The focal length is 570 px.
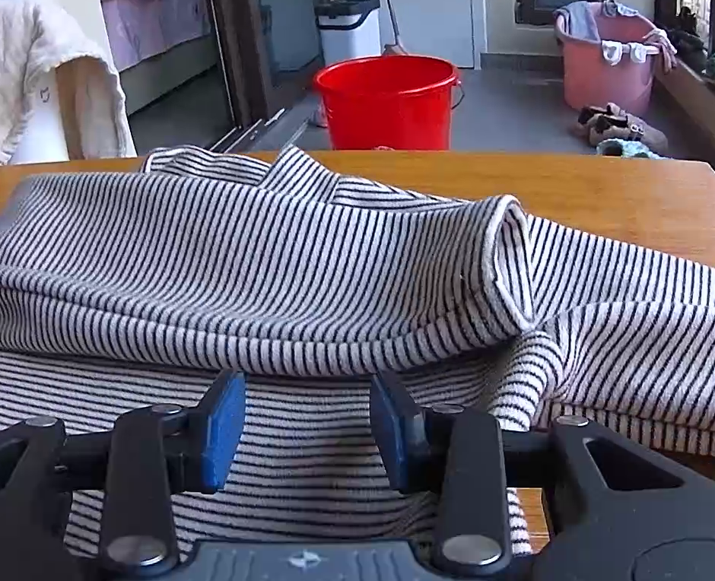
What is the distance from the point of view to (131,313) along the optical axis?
7.29 inches

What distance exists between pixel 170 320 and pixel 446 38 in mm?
2426

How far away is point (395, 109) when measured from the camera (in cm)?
115.6

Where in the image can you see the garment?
(260, 252)

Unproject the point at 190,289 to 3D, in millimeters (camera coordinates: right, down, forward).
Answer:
(-63, 0, 211)

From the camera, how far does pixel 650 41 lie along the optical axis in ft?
5.57

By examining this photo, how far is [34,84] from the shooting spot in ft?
1.41

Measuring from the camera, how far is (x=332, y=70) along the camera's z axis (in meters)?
1.29

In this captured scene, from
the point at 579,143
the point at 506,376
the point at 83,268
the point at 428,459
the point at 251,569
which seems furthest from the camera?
the point at 579,143

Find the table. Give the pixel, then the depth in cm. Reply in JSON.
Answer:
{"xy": [640, 191], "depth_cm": 29.9}

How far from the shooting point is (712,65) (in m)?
1.36

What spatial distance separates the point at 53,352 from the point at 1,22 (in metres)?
0.40

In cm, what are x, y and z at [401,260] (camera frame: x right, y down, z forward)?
(1.5, -1.0, 18.8)

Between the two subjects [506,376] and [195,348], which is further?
[195,348]

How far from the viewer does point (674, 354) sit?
0.15m

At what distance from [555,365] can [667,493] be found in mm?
86

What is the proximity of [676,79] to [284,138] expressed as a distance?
1.36m

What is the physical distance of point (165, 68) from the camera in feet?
7.02

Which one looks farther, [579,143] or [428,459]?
[579,143]
